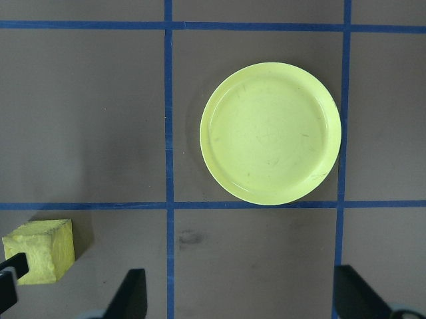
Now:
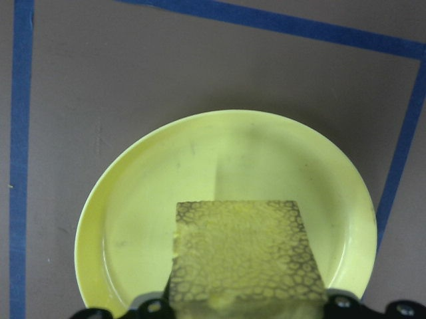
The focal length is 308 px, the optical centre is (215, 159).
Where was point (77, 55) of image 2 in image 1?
[190, 54]
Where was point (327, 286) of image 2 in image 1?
[322, 151]
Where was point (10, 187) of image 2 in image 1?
[165, 117]
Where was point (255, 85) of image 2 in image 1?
[268, 55]
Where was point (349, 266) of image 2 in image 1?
[331, 137]
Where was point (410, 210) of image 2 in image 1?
[358, 106]
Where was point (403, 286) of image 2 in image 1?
[367, 150]
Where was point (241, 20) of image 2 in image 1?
[257, 29]
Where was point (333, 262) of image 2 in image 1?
[323, 137]
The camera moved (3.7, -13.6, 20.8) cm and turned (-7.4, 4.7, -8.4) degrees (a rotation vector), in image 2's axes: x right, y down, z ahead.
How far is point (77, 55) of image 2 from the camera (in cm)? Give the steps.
Same point in image 1: (190, 54)
Lens distortion: small
Corrected for the turn = (190, 54) rotated by (7.4, -4.7, 8.4) degrees = (182, 2)
Shift in x = 182 - 77 = 105 px
Pixels from centre = 182 - 215 = -33 px
Depth = (focal length * move right - pixels from centre * move ahead) / shift = (308 * 3.7 - (-33) * 20.8) / 105 = (1139.6 - (-686.4)) / 105 = 1826 / 105 = 17.4 cm
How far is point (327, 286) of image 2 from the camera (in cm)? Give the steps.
Same point in image 1: (322, 151)
Lens distortion: small
Corrected for the turn = (322, 151) rotated by (7.4, -4.7, 8.4) degrees = (298, 125)
Shift in y = 125 - 286 = -161 px
Pixels from centre = 125 - 159 = -34 px
Depth = (focal length * move down - pixels from centre * move ahead) / shift = (308 * (-13.6) - (-34) * 20.8) / (-161) = (-4188.8 - (-707.2)) / (-161) = -3481.6 / (-161) = 21.6 cm
